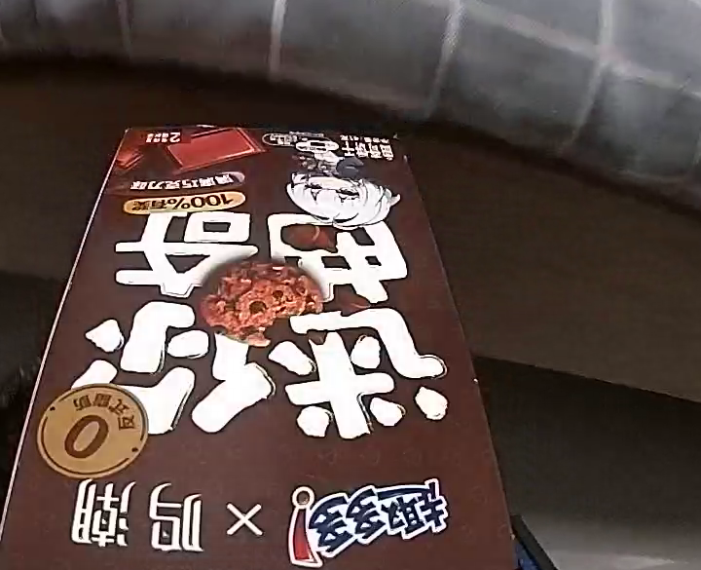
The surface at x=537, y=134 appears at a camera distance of 18cm.
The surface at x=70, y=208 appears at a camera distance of 28cm.
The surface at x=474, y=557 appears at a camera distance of 9cm.
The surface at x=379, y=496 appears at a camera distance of 10cm.
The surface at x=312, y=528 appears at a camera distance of 9cm.
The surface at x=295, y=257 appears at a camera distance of 14cm.
